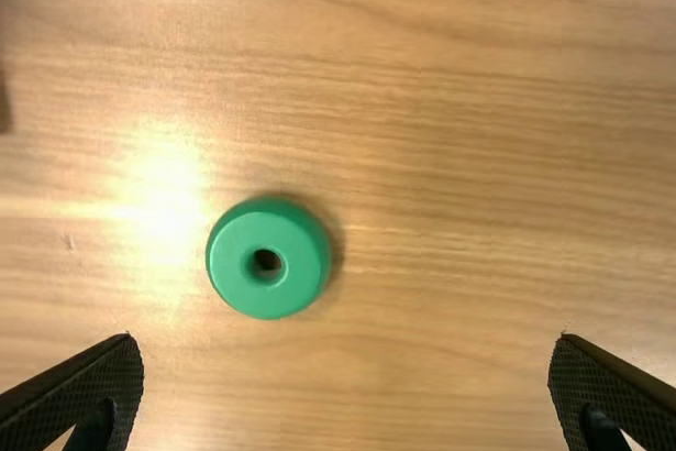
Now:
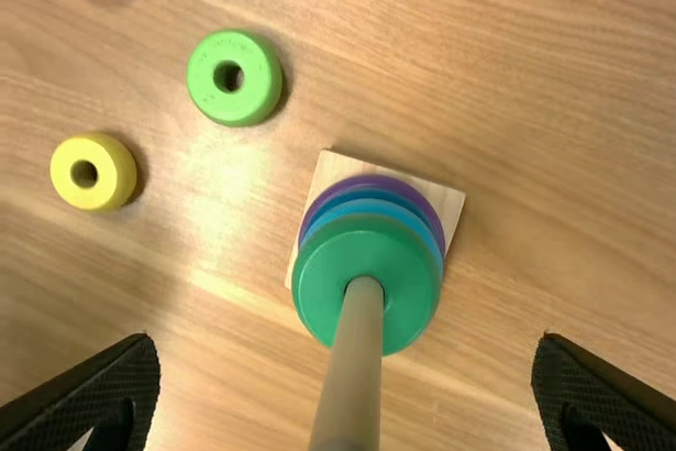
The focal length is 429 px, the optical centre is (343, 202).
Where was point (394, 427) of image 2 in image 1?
[41, 289]
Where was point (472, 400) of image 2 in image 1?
[106, 222]
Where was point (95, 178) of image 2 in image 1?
out of view
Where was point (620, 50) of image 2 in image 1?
out of view
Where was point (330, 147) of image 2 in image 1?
out of view
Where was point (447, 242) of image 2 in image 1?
out of view
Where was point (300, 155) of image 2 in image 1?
out of view
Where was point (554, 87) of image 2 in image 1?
out of view
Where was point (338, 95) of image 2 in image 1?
out of view
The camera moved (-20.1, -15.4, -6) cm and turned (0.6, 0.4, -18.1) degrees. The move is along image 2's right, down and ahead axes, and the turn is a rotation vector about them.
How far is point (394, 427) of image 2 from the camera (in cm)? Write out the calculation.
Same point in image 1: (41, 289)
Lens distortion: small
Corrected for the turn = (41, 289) rotated by (-0.6, -0.4, 18.1) degrees = (23, 195)
Disparity in x = 23 − 394 = -371 px
Pixels from centre = 23 − 343 = -320 px
Depth = (focal length × move right − pixels from centre × move ahead) / disparity = (429 × (-20.1) − (-320) × (-6)) / (-371) = (-8622.9 − 1920) / (-371) = -10542.9 / (-371) = 28.4 cm
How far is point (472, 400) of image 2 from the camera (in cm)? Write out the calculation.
Same point in image 1: (106, 222)
Lens distortion: small
Corrected for the turn = (106, 222) rotated by (-0.6, -0.4, 18.1) degrees = (107, 151)
Disparity in x = 107 − 472 = -365 px
Pixels from centre = 107 − 343 = -236 px
Depth = (focal length × move right − pixels from centre × move ahead) / disparity = (429 × (-20.1) − (-236) × (-6)) / (-365) = (-8622.9 − 1416) / (-365) = -10038.9 / (-365) = 27.5 cm
